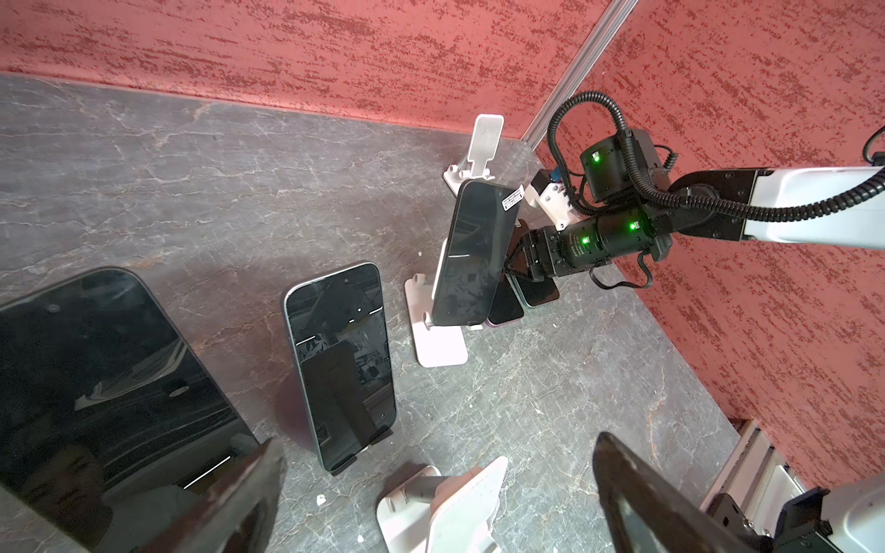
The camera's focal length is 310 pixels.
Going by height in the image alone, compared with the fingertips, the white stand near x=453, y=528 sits lower.
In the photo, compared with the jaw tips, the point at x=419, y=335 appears higher.
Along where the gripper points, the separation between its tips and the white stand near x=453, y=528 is 4.4 cm.
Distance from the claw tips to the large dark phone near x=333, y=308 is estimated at 14.0 cm.
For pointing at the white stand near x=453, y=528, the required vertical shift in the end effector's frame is down.
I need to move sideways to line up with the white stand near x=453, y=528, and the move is 0.9 cm to the right.
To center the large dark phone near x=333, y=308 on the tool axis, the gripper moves 7.2 cm to the left and 2.7 cm down.
